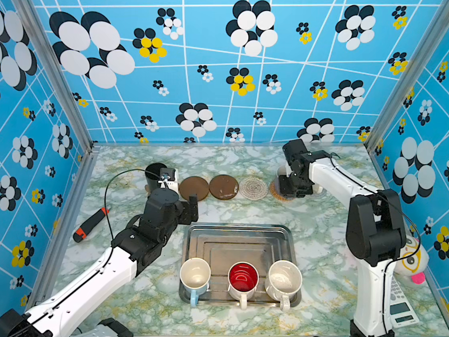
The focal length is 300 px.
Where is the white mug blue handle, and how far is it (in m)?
(196, 273), 0.871 m
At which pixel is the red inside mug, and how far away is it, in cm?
(244, 277), 86.3 cm
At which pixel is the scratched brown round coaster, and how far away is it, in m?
(223, 187), 1.084 m
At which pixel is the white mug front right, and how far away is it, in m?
(284, 279), 0.865 m
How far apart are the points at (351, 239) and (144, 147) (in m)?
0.876
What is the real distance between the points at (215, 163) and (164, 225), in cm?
58.4
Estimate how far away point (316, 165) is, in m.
0.718
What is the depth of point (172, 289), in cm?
86.4
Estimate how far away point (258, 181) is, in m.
1.103
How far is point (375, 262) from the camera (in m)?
0.578
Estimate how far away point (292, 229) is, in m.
0.985
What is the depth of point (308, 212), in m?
1.032
